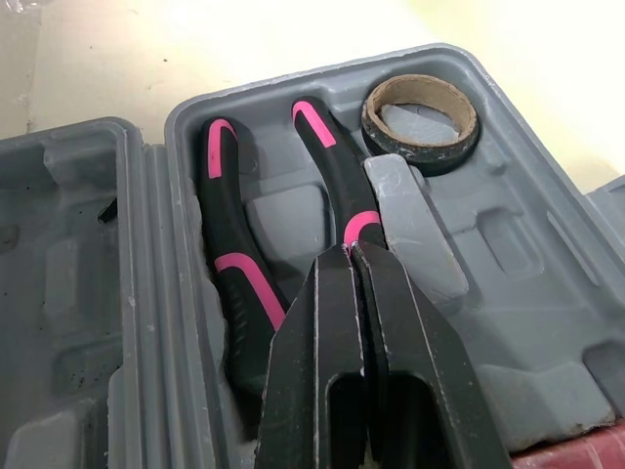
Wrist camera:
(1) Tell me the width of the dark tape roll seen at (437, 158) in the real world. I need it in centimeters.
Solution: It measures about 4.1cm.
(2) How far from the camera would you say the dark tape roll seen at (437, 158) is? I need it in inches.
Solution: The dark tape roll seen at (437, 158) sits about 5.1in away.
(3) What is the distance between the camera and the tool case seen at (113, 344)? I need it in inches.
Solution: The tool case seen at (113, 344) sits about 4.3in away.
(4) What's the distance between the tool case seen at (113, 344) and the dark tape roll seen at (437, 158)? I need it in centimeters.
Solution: About 11.8cm apart.
